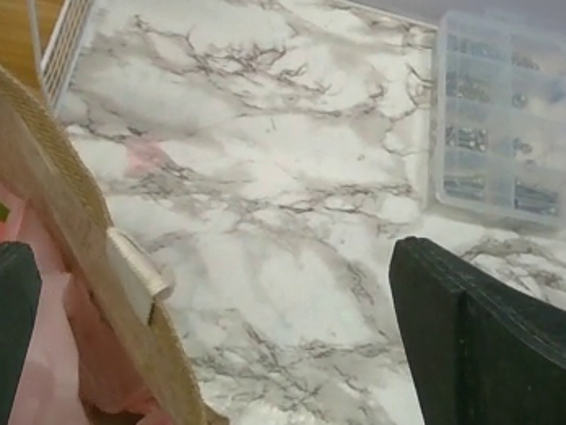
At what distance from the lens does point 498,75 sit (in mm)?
620

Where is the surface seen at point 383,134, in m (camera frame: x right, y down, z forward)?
(0.094, -0.074, 0.609)

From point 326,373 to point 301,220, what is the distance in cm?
12.9

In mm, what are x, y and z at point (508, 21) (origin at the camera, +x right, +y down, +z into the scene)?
(224, -190, 638)

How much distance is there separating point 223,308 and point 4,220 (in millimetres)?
203

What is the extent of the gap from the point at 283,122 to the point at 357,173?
3.21 inches

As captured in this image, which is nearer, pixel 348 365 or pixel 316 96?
pixel 348 365

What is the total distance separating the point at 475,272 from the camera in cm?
12.1

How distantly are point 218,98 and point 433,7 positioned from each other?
0.803ft

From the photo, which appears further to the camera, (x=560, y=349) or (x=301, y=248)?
(x=301, y=248)

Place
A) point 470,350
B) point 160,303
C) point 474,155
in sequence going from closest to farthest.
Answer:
point 470,350 < point 160,303 < point 474,155

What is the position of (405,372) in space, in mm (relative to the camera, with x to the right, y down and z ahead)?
(100, 130, 540)

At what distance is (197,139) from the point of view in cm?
56.8

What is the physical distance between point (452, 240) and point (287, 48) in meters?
0.239

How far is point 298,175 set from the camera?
0.578 m

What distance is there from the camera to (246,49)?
61.0 cm

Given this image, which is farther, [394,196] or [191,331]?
[394,196]

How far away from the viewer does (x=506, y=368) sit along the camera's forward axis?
9.3 centimetres

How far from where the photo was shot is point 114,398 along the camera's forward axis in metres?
0.412

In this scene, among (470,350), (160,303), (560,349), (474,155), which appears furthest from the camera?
(474,155)

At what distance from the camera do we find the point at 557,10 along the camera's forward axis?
626mm

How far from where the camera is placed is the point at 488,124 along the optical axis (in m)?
0.604

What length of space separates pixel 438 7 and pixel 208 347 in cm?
40.6
